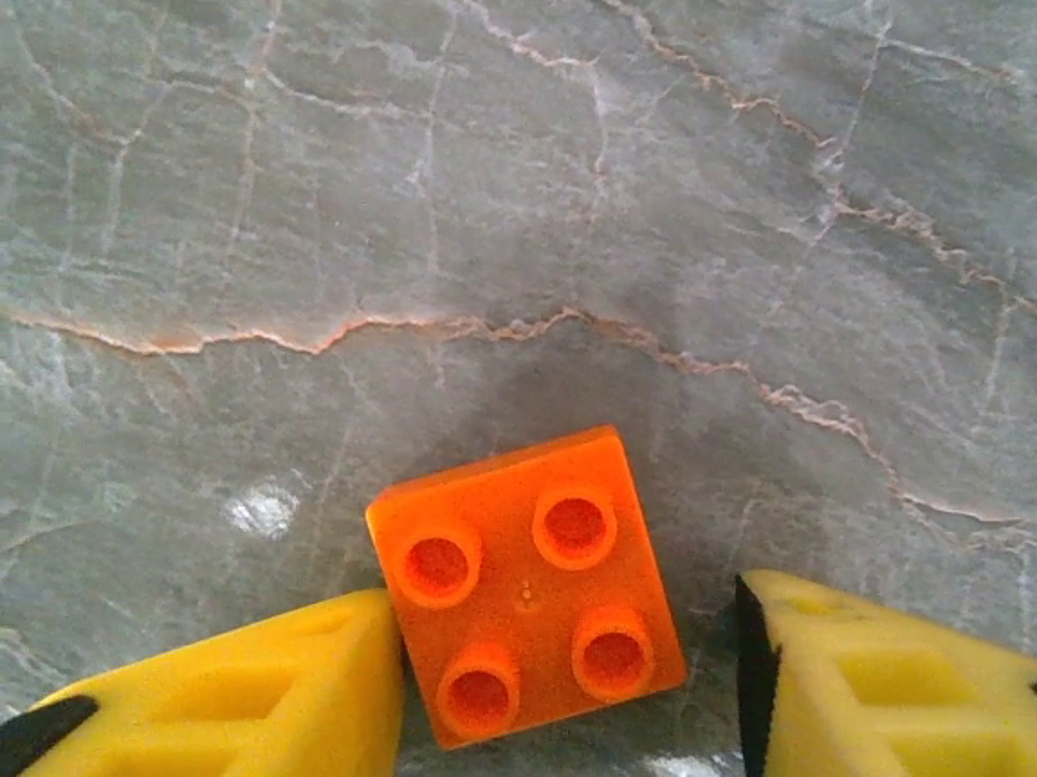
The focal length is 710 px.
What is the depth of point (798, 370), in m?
0.093
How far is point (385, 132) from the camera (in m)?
0.090
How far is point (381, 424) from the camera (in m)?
0.092
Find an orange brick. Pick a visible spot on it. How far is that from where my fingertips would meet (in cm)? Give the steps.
Where the fingertips would meet: pixel (577, 608), depth ≈ 9.4 cm
Orange brick: pixel (518, 561), depth ≈ 8.1 cm
Forward = object depth - fingertip depth = 8.1 - 9.4 = -1.3 cm
Right of the fingertips ≈ -0.7 cm
Down from the fingertips ≈ -1.0 cm
Straight-line distance = √(forward² + right² + down²) = √((-1.3)² + (-0.7)² + (-1.0)²) = 1.8 cm
